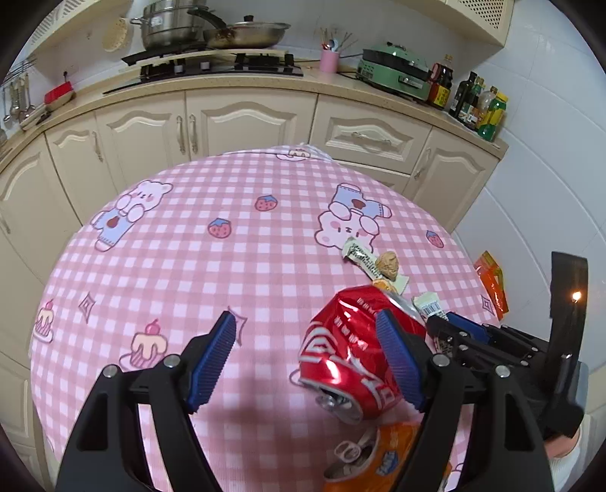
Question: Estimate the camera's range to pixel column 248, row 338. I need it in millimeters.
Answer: It's roughly 175 millimeters from the lens.

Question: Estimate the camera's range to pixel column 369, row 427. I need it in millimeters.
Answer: It's roughly 139 millimeters from the lens.

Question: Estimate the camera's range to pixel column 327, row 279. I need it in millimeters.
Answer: It's roughly 224 millimeters from the lens.

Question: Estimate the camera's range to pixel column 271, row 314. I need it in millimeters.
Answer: It's roughly 192 millimeters from the lens.

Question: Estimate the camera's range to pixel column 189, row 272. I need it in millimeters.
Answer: It's roughly 202 millimeters from the lens.

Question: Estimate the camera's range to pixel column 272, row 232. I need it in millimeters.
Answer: It's roughly 251 millimeters from the lens.

